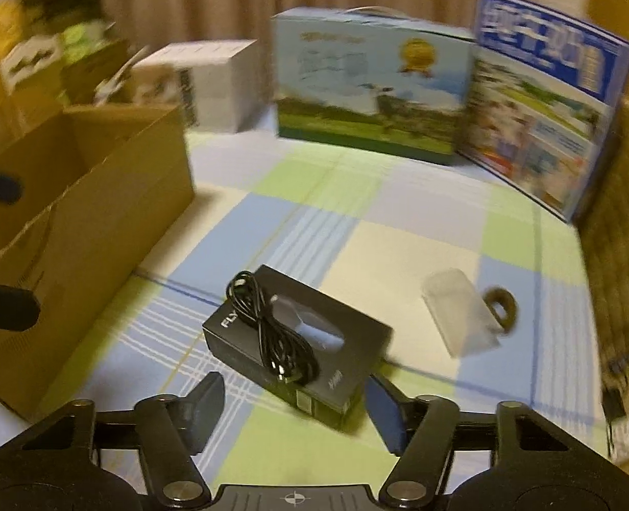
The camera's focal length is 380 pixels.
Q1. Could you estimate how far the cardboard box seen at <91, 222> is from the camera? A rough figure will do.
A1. 12 in

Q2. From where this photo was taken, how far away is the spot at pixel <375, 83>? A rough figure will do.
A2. 19 in

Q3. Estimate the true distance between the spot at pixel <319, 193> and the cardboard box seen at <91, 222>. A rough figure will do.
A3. 11 in

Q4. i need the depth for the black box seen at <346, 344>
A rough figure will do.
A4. 11 in

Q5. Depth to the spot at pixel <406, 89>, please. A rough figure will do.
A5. 19 in

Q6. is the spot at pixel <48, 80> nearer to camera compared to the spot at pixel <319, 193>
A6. no

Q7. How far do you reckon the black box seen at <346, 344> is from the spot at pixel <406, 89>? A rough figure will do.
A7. 15 in

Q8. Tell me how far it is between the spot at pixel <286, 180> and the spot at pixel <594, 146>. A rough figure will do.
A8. 17 in

